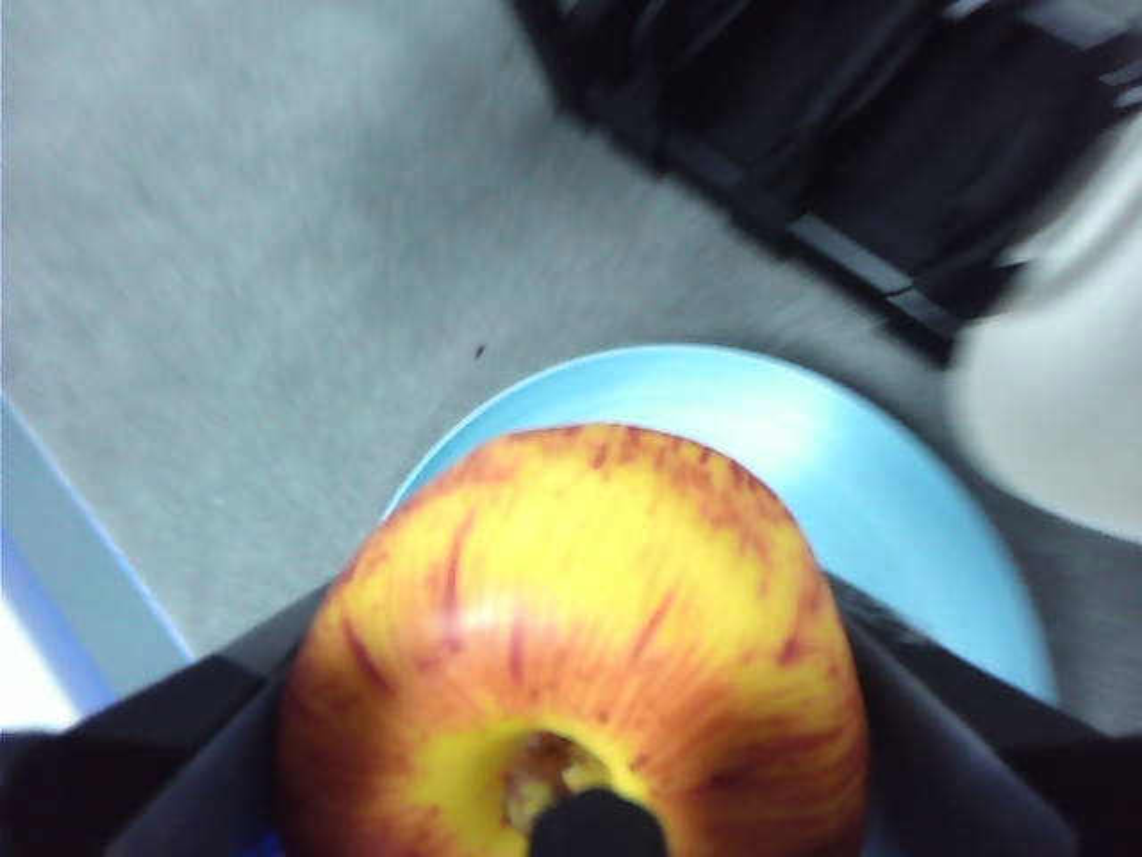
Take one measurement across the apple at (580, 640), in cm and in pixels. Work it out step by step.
True span ≈ 6.2 cm
Edge pixels: (304, 640), (846, 640)
Apparent span = 846 - 304 = 542 px
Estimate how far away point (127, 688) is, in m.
0.087
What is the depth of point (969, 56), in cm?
26.2
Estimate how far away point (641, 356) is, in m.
0.248
